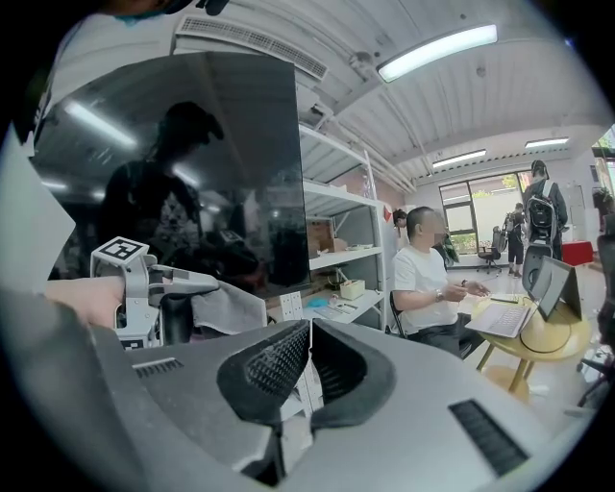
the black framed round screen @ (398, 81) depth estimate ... not in frame
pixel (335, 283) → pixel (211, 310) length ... 164.8 cm
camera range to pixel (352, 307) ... 110.3 cm
